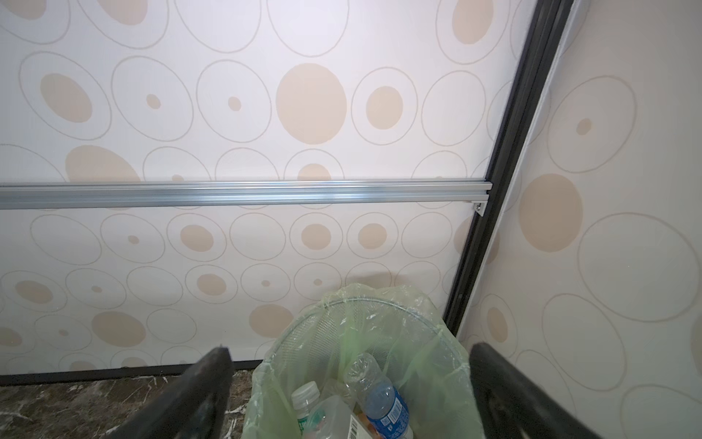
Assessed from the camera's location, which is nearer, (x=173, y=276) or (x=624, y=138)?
(x=624, y=138)

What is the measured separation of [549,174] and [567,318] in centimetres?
18.6

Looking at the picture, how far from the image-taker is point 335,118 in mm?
382

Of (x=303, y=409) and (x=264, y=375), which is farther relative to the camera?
(x=303, y=409)

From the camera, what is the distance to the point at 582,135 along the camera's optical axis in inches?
12.07

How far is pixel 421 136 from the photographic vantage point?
16.01 inches

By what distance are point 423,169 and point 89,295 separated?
708mm

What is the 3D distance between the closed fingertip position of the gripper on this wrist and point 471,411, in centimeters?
28.4

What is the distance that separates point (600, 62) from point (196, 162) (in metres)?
0.56

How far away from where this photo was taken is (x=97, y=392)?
528 mm

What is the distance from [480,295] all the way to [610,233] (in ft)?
0.90

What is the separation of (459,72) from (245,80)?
1.030 ft

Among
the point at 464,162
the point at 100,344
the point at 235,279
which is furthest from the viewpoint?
the point at 100,344

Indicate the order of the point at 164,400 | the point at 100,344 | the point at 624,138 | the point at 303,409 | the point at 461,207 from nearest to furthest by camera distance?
the point at 164,400
the point at 624,138
the point at 303,409
the point at 461,207
the point at 100,344

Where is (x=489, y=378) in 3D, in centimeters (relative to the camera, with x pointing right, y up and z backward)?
(4.5, -4.9, -7.9)

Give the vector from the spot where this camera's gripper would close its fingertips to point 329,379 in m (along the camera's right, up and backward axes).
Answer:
(-0.036, -0.213, -0.333)

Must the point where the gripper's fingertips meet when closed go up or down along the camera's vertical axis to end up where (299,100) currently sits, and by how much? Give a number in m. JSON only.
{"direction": "up", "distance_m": 0.214}

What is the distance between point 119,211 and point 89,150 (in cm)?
10.1

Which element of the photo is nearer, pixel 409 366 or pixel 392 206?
pixel 409 366

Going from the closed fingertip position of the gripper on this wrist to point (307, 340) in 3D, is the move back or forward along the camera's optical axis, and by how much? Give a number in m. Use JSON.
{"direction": "forward", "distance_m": 0.273}

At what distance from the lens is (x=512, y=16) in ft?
1.12

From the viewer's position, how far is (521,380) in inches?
2.80

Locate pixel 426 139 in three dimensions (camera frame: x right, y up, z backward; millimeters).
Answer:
(127, 121, -410)

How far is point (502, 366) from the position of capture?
0.08 metres

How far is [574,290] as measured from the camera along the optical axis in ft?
1.04

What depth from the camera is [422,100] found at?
1.251 ft

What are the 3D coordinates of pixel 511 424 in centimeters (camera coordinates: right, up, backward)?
(4.8, -5.8, -7.3)
